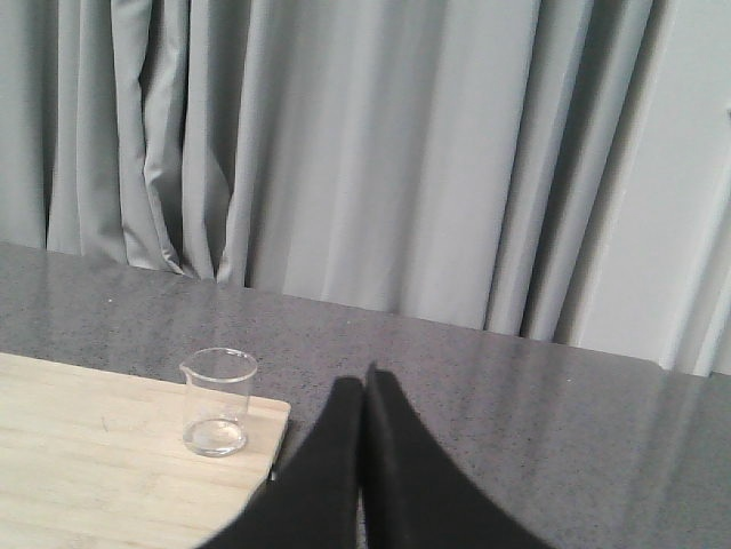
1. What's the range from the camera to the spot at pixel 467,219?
751 mm
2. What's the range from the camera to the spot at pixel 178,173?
757 mm
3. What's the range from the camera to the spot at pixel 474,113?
719 mm
